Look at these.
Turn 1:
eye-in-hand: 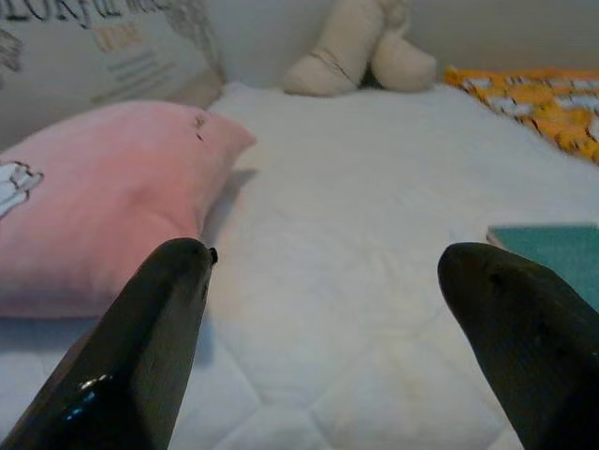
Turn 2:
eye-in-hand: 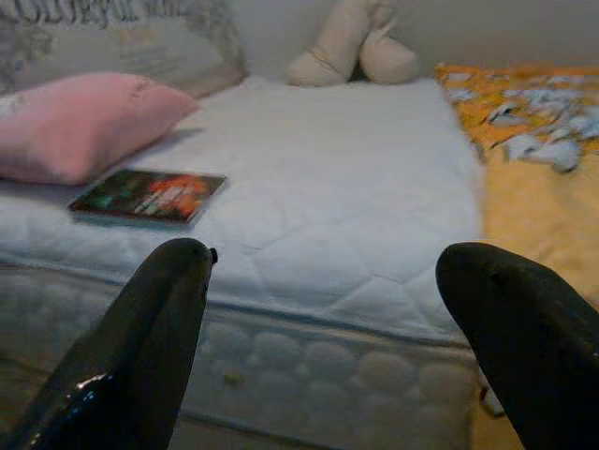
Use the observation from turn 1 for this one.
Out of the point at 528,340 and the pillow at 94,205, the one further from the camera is the pillow at 94,205.
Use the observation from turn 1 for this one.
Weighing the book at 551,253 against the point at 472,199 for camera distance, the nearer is the book at 551,253.
